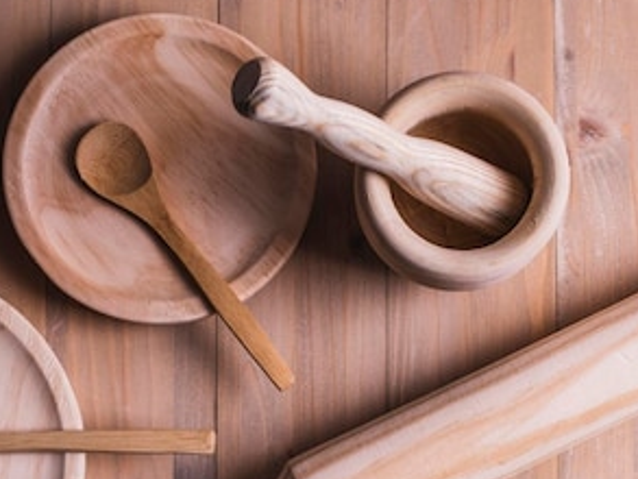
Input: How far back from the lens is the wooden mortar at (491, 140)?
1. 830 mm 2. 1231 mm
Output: 1
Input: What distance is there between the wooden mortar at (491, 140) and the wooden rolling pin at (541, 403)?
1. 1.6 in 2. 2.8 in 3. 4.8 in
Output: 3
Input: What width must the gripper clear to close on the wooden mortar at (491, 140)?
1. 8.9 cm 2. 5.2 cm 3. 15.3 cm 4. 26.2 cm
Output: 1
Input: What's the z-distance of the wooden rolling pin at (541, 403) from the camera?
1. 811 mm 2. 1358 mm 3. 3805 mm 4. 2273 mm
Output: 1
